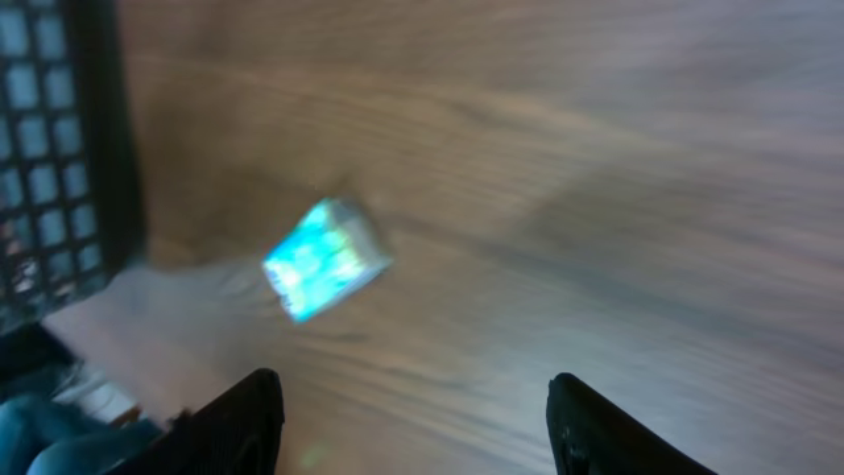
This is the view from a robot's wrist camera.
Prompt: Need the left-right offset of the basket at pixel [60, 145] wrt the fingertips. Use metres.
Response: Just about 0.286 m to the left.

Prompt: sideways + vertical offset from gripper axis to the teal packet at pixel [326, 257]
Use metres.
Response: The gripper should go 0.054 m to the left and 0.043 m down.

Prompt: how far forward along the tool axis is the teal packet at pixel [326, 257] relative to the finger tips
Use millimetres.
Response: That'd be 147 mm.

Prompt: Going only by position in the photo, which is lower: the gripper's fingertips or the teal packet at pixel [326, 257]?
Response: The gripper's fingertips are lower in the photo.

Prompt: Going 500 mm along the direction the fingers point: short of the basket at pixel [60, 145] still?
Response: No.

